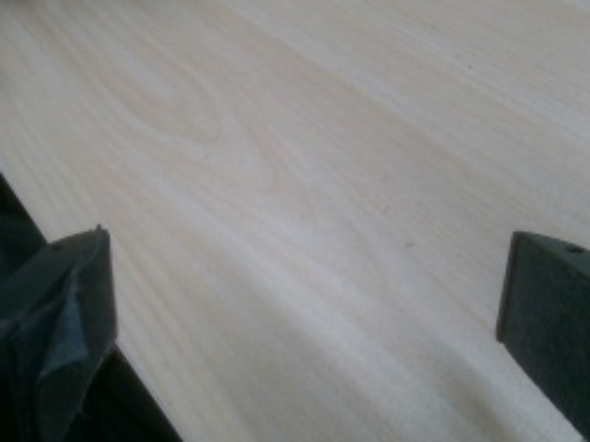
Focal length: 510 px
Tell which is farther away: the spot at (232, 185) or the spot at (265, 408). The spot at (232, 185).
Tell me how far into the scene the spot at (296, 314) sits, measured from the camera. 0.132 m.
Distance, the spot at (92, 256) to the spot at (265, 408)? 0.059 m.
